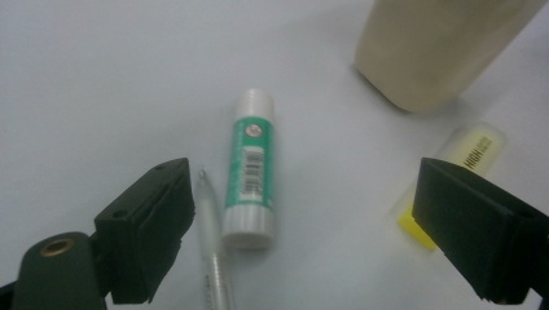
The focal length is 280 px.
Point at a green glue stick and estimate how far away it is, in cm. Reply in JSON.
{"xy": [249, 218], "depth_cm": 13.4}
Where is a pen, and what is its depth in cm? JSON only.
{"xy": [214, 255], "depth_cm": 14.5}
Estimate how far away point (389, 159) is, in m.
0.197
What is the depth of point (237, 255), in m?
0.147
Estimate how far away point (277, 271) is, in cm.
14.5
